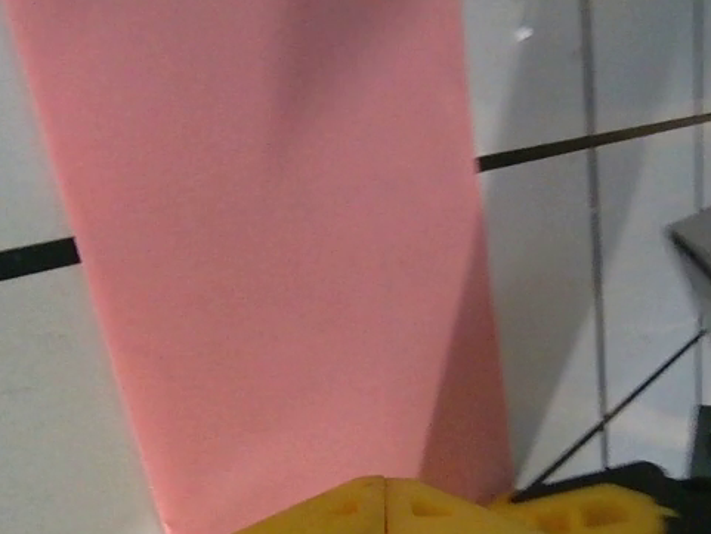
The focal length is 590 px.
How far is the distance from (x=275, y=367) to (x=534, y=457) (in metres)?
0.10

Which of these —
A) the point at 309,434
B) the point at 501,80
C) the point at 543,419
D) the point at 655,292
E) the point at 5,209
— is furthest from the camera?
the point at 655,292

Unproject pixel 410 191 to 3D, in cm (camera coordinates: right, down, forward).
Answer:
(1.2, -1.7, 13.2)

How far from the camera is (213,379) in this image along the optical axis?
102 mm

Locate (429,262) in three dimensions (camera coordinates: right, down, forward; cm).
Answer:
(1.7, -0.1, 13.8)

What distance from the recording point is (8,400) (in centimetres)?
8.1

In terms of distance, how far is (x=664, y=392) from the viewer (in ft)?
0.81

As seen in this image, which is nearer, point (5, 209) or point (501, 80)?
point (5, 209)

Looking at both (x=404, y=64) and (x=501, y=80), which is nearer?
(x=404, y=64)

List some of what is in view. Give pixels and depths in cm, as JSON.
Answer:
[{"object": "paper", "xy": [254, 203], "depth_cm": 10.6}]

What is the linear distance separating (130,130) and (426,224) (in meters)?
0.07

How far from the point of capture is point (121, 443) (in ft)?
0.30

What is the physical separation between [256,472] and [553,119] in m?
0.13

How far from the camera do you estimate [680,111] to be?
0.24m

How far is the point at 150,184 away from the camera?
9.3cm

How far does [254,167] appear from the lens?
0.10 meters

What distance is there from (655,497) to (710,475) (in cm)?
2.2

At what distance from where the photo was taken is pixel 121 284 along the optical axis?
90 millimetres
